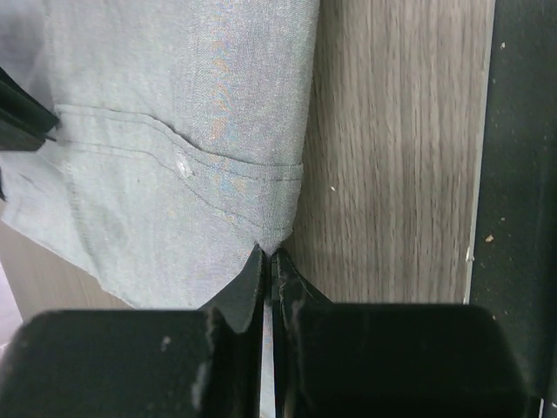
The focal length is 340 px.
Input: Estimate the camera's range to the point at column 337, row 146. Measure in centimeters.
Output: 14.9 centimeters
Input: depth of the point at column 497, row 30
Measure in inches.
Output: 4.2 inches
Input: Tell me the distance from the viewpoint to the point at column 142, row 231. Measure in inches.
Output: 9.6 inches
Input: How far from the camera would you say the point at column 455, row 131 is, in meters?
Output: 0.121 meters
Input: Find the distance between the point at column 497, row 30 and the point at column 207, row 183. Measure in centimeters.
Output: 14.0 centimeters
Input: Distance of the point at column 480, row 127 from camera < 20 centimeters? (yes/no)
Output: Yes
